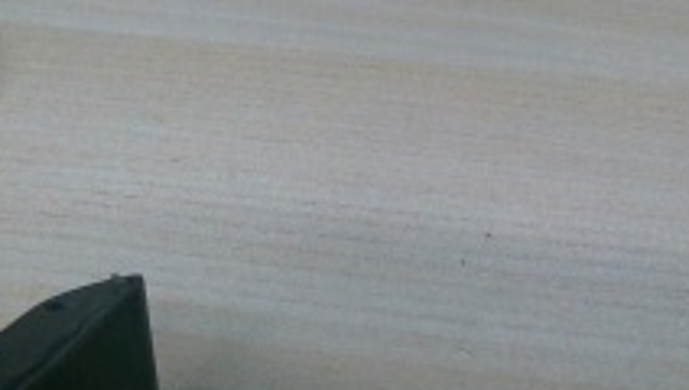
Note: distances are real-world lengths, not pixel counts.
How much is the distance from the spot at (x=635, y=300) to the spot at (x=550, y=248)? 0.6 inches
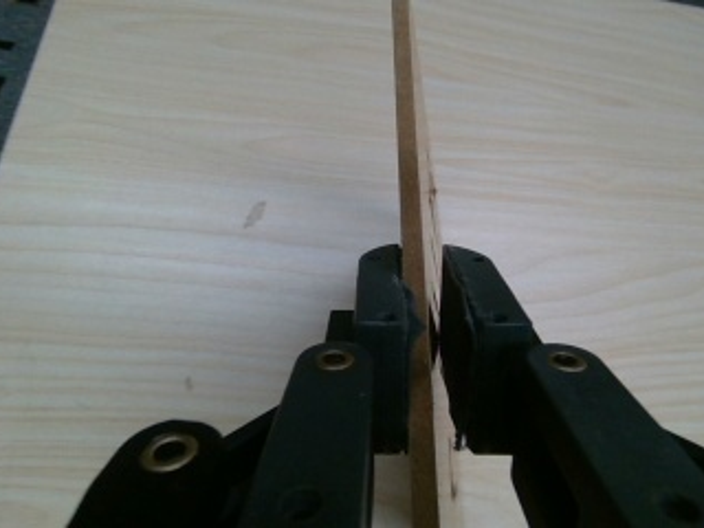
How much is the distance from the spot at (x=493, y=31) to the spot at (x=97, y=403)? 12.1 inches
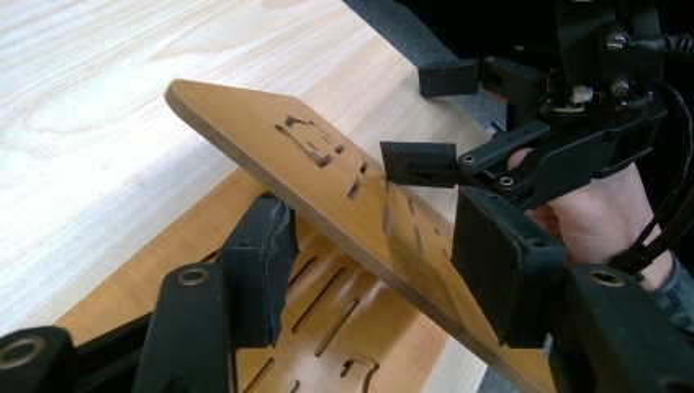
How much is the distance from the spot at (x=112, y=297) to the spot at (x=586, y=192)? 8.9 inches
